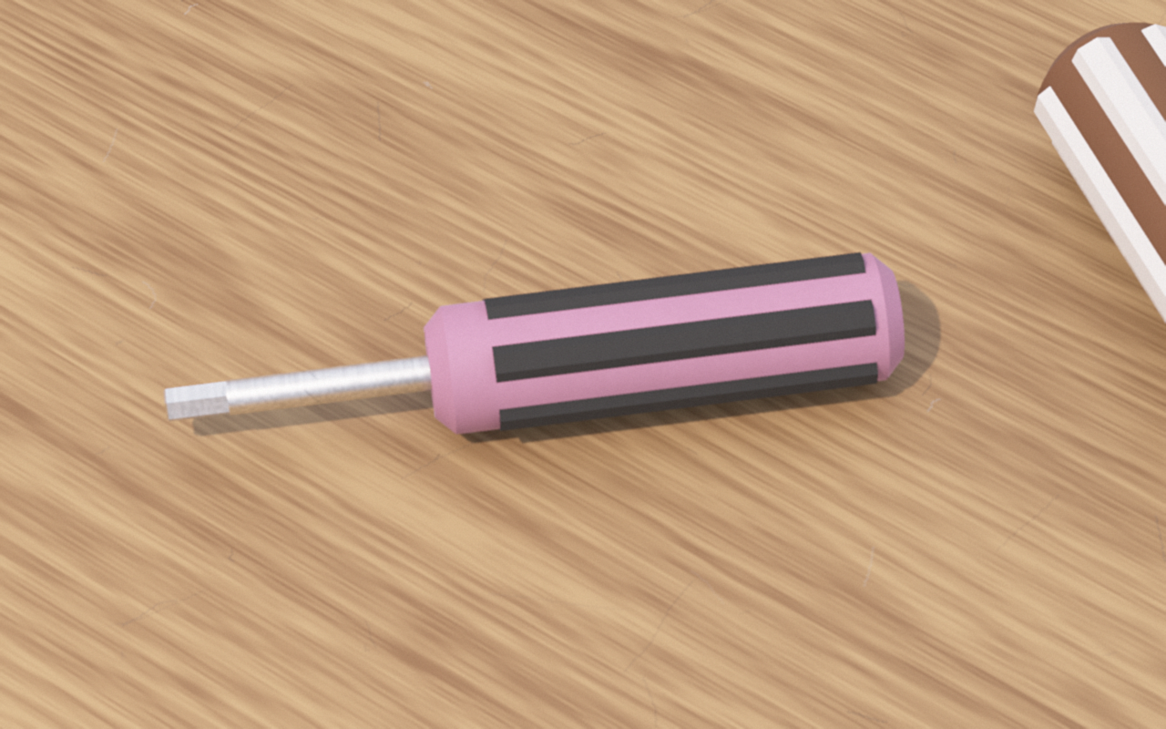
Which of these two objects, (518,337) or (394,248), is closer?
(518,337)

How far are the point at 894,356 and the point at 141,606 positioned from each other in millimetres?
126

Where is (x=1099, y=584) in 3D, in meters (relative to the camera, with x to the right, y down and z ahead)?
(0.081, 0.034, 0.600)

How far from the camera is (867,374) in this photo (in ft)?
2.008

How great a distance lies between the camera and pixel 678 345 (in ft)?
1.988

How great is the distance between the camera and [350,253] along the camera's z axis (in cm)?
64.5

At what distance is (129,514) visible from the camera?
613 millimetres

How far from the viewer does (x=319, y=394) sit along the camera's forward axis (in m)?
0.611

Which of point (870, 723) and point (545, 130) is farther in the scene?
point (545, 130)

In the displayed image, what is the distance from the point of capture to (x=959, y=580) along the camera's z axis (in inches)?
23.67

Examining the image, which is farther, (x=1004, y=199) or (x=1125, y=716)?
(x=1004, y=199)

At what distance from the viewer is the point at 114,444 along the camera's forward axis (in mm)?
622

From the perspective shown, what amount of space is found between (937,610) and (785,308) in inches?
2.11

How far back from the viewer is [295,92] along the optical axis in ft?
2.187

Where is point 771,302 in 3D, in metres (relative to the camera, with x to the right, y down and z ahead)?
(0.030, -0.010, 0.609)

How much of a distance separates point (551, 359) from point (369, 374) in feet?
0.099

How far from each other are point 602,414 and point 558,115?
0.073 m
